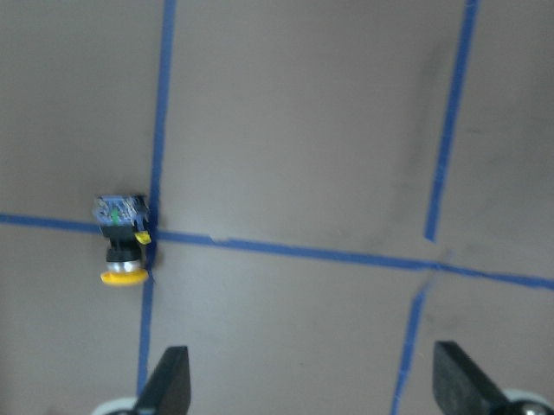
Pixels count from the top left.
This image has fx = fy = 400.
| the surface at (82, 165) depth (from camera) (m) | 0.361 |
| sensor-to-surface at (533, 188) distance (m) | 0.331 |
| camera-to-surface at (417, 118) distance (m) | 0.330 |
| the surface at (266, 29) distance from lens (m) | 0.329 |
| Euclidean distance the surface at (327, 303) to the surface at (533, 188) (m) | 0.198 |
